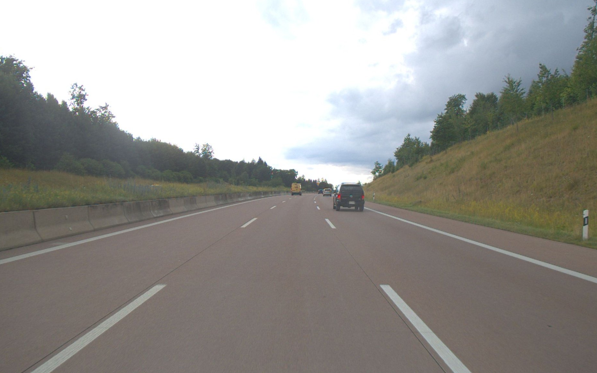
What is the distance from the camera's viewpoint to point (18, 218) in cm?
1287

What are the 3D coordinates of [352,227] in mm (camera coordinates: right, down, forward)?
(2111, 1512, 20288)

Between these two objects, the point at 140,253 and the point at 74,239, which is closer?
the point at 140,253

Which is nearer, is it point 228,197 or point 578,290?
point 578,290

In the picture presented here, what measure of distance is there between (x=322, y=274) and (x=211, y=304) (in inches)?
112

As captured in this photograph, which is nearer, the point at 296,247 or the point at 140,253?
the point at 140,253

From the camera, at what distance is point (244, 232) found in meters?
17.5

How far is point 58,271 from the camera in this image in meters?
9.24

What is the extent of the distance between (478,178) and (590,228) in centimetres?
2919

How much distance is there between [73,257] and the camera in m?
10.8

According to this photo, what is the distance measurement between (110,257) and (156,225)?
888cm

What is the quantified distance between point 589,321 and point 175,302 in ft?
16.7

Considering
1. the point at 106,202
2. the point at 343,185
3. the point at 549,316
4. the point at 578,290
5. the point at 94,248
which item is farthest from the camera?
the point at 343,185

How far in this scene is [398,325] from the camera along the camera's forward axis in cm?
585

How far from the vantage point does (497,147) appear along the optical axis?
58814mm

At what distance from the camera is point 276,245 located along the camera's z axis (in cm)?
1349

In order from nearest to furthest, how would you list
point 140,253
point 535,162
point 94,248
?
point 140,253, point 94,248, point 535,162

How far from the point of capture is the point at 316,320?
599cm

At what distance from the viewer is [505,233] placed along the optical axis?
17993 mm

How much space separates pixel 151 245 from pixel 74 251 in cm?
198

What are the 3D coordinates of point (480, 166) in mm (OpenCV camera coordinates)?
(18360, -1957, 52396)

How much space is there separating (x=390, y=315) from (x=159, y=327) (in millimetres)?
2686

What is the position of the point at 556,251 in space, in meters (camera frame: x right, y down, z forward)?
(6.42, 1.55, 12.93)
